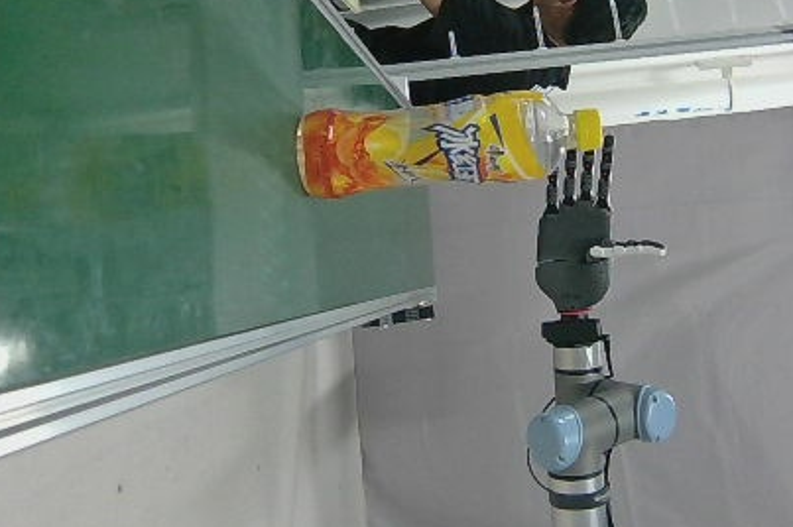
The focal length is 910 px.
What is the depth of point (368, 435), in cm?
168.7
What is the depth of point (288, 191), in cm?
61.6
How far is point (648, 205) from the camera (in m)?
1.689
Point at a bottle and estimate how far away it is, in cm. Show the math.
Position in the image: (504, 136)
Edge pixels: (445, 103), (452, 180)
Size in pixels = √((452 - 445)² + (180 - 103)²) = 77 px
Physical size ≈ 5.9 cm
Distance from the camera = focal length · physical size / size in pixels = 910 · 5.9 / 77 = 69.7 cm
